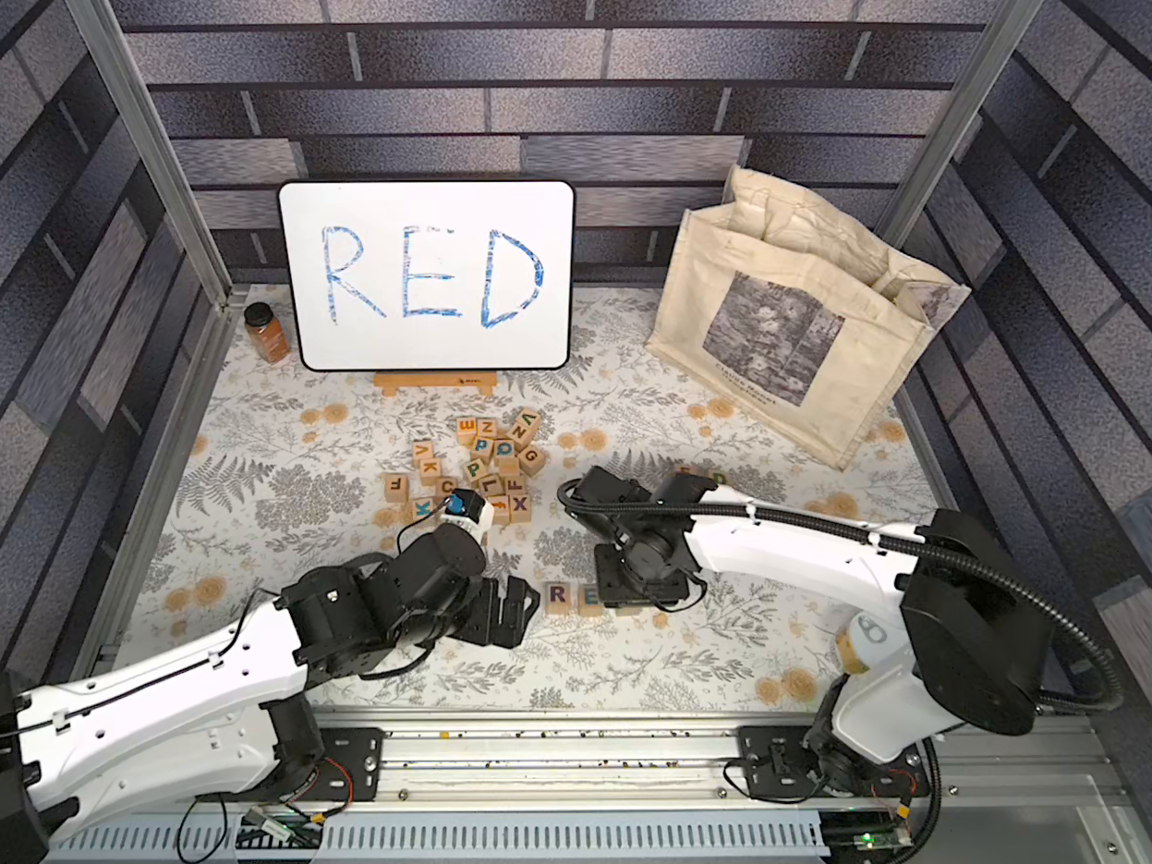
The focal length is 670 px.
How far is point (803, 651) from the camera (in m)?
0.84
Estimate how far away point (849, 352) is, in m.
0.87
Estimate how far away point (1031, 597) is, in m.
0.41
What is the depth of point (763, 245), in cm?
89.4
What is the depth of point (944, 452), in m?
1.05
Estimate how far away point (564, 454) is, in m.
1.02
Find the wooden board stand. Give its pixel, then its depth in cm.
(486, 383), 105.8 cm
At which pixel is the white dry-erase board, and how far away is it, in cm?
(390, 274), 98.4 cm
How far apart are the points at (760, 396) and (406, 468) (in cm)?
54.5
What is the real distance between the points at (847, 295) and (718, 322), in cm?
18.8
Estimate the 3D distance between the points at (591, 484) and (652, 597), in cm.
14.7
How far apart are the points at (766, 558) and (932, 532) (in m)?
0.12
